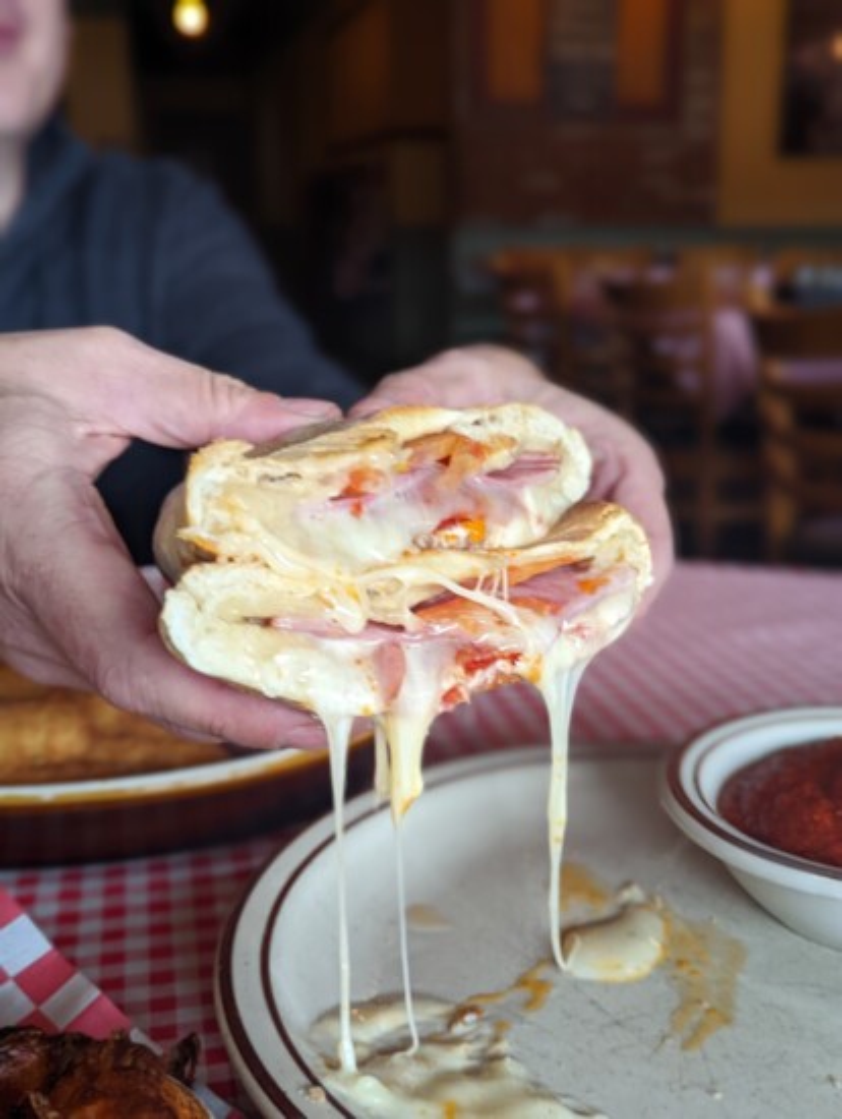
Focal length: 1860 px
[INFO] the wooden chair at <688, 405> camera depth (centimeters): 305.5
